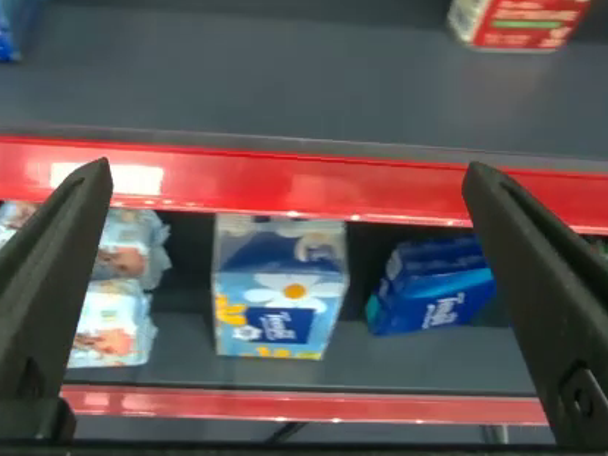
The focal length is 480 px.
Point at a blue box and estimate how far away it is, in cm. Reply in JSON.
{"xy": [282, 264], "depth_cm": 49.1}
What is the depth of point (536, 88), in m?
0.337
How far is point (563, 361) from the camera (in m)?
0.085
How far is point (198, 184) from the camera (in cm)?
28.6
